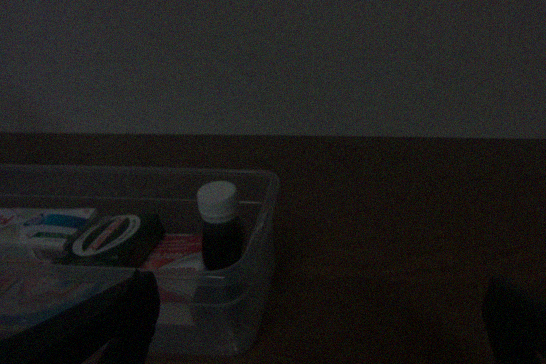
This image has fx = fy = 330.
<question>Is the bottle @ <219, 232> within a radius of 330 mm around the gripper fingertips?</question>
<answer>Yes.</answer>
